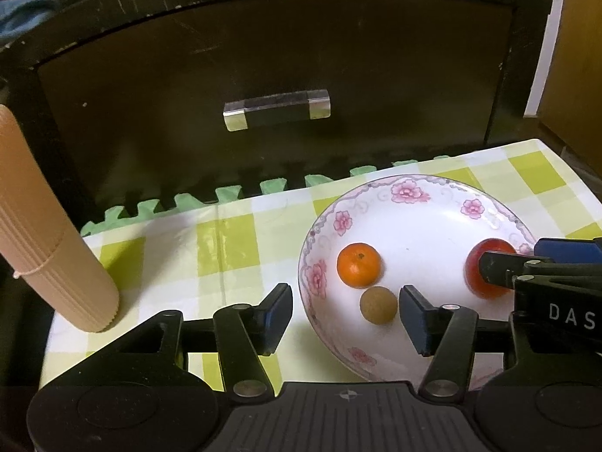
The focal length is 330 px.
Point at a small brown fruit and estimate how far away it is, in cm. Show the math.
Pixel: (378, 305)
Opposite edges: (378, 285), (378, 325)
Span in the image = 325 - 285 = 40 px
Actual span: about 2.7 cm
Distance from the camera = focal length * actual span / span in the image = 330 * 2.7 / 40 = 22.3 cm
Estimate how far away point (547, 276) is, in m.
0.10
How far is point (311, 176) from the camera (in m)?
0.33
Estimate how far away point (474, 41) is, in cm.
26.1
